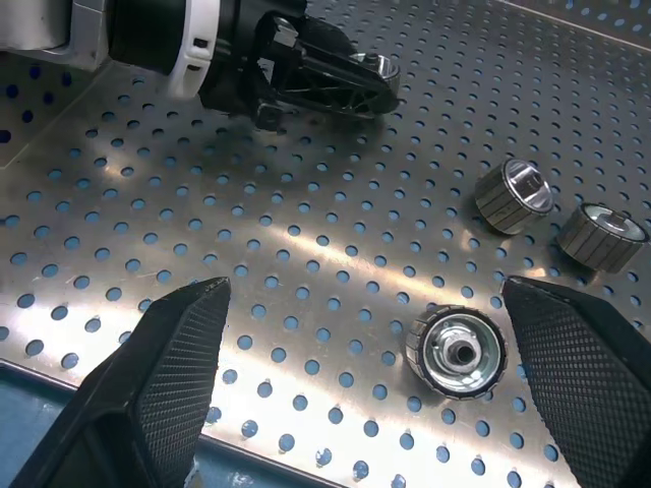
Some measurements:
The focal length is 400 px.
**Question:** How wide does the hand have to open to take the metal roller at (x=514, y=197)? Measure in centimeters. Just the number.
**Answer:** 3.9

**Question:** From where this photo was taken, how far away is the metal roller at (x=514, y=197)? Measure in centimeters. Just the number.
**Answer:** 21.5

